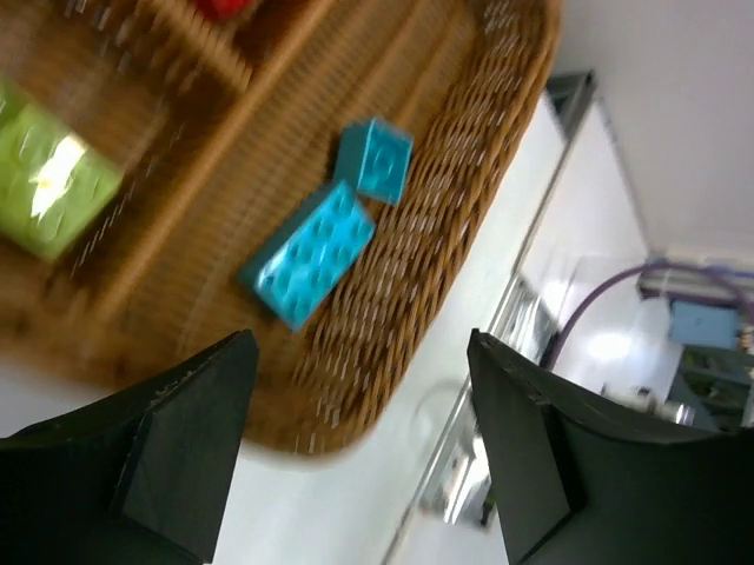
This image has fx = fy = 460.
State the distance between the gripper fingertips and the blue bricks seen at [309, 253]. Report lengths in millimeters. Digits only. 71
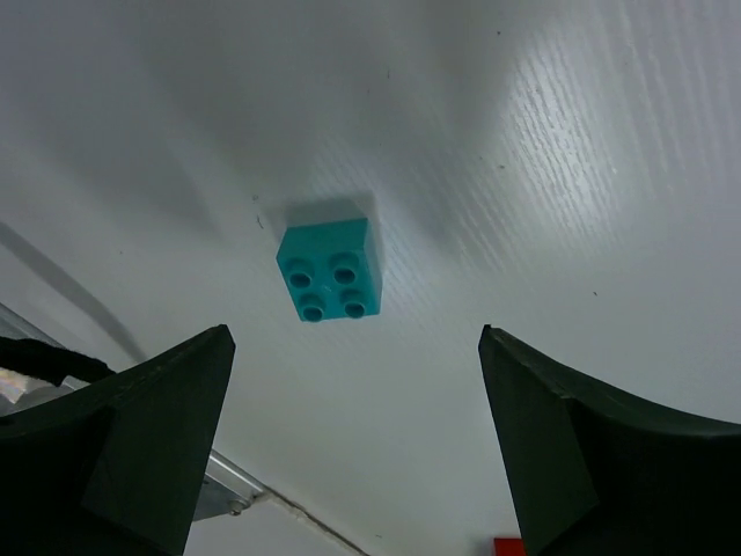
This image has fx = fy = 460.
State the distance between the gripper fingertips and the single cyan-blue lego seen at [330, 270]. Report lengths in millimeters. Digits only. 25
